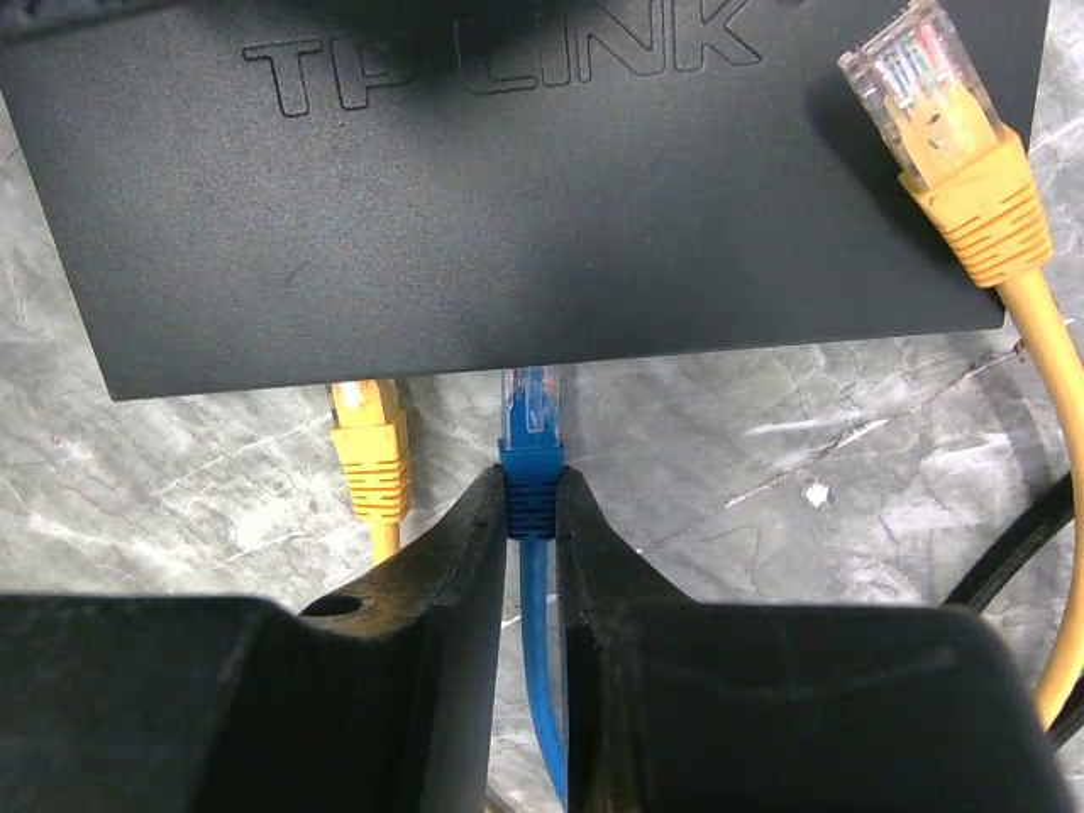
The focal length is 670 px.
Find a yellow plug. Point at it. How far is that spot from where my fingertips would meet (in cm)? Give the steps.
Where the fingertips would meet: pixel (530, 485), depth ≈ 14.9 cm
Yellow plug: pixel (370, 419), depth ≈ 13.0 cm
Forward = object depth - fingertip depth = 13.0 - 14.9 = -1.9 cm
Right of the fingertips ≈ -3.1 cm
Down from the fingertips ≈ -1.5 cm
Straight-line distance = sqrt(forward^2 + right^2 + down^2) = sqrt((-1.9)^2 + (-3.1)^2 + (-1.5)^2) = 3.9 cm
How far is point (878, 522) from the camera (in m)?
0.152
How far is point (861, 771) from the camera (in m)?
0.029
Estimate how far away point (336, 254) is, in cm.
11.0
